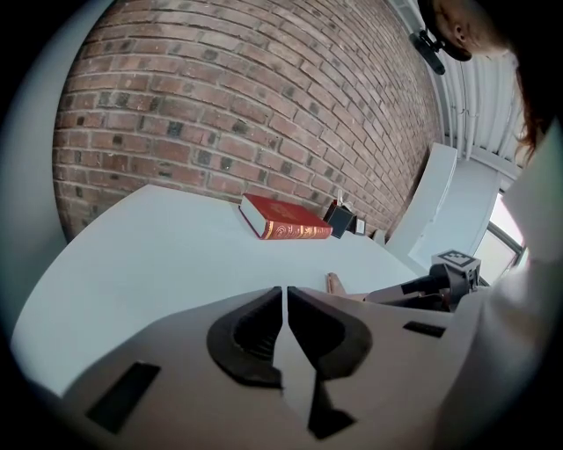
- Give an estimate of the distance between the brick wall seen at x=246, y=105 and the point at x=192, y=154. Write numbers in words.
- twenty centimetres
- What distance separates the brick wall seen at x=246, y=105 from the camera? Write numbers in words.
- twenty-nine centimetres
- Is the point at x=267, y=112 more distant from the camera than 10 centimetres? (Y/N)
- Y
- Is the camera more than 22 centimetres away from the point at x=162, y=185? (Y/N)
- Y
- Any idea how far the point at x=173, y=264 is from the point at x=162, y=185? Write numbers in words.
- thirty-one centimetres
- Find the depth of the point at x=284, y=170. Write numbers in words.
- forty-three centimetres
